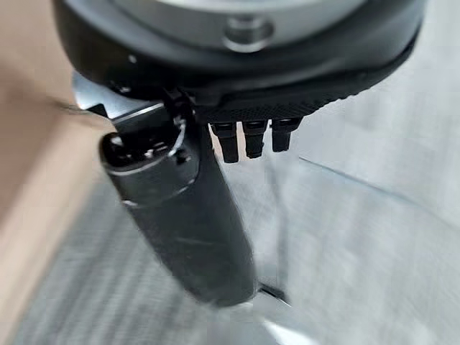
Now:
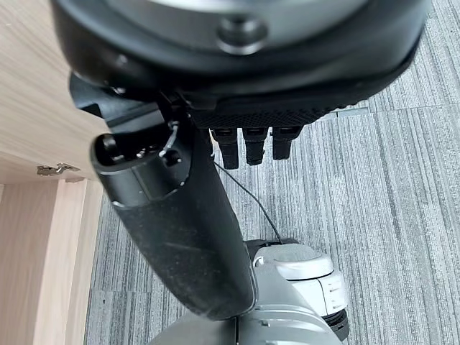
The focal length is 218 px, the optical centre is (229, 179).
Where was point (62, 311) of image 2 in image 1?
out of view
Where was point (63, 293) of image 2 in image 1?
out of view
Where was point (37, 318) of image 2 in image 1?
out of view
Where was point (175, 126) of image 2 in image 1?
on the gripper
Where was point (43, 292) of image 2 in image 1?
out of view
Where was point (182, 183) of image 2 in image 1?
on the gripper
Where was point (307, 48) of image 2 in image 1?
on the gripper
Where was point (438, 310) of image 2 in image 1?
out of view
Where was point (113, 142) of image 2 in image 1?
on the gripper
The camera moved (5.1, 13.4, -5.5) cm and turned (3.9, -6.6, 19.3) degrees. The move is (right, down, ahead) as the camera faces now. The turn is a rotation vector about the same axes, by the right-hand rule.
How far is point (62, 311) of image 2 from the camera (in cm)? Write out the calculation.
In image 1: out of view, so can't triangulate
Depth by eye ~ 55.0 cm
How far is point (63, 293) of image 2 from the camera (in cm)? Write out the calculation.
In image 1: out of view, so can't triangulate
Depth by eye ~ 55.8 cm
